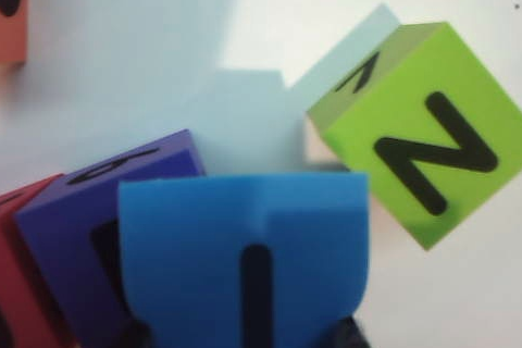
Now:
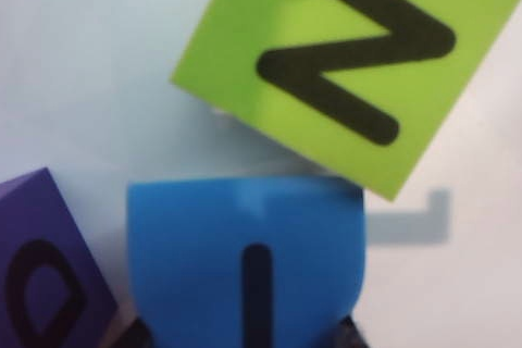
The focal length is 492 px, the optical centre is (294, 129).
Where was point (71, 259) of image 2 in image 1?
hidden
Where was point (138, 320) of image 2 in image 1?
on the gripper
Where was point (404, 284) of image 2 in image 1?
[450, 243]
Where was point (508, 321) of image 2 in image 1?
out of view
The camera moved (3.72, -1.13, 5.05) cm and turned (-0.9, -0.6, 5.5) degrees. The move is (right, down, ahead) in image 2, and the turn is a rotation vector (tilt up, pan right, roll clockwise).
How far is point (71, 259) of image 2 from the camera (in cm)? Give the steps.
In image 1: hidden, so can't triangulate
Depth by eye ≈ 13.7 cm
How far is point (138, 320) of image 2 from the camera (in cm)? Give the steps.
In image 1: it moves with the camera, so can't triangulate
Depth by eye ≈ 9.0 cm
